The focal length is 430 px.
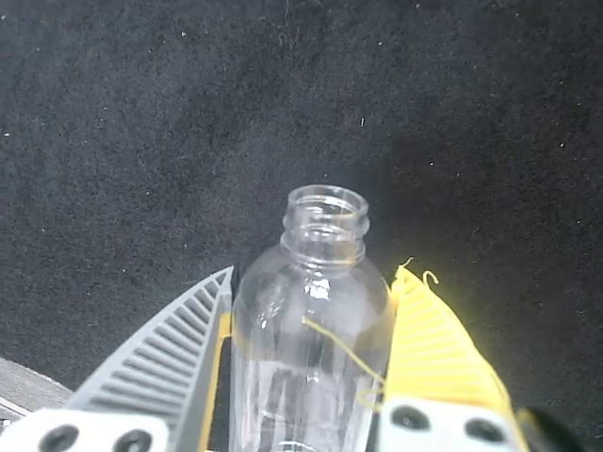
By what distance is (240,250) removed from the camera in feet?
0.599

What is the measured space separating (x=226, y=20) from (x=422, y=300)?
0.115m

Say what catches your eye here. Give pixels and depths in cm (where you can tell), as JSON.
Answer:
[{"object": "open-necked bottle", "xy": [316, 321]}, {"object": "bench", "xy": [142, 113], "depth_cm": 16.5}]

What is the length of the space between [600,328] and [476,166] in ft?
0.318

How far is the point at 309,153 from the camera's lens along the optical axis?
167 mm

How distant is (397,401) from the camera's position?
0.077 m

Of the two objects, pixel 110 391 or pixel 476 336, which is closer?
pixel 110 391

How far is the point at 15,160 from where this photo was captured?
0.175 metres

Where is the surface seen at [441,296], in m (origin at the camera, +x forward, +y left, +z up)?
(0.185, -0.065, -0.033)

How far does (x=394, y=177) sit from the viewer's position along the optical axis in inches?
6.64

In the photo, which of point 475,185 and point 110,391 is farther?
point 475,185

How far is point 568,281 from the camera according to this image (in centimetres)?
18.2

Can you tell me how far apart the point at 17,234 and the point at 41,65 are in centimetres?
7.3

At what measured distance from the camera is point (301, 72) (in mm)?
157

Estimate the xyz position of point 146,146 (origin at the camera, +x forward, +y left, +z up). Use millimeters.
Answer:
(169, 57, 29)

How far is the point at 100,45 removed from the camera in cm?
15.7

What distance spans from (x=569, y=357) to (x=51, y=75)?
0.248 meters
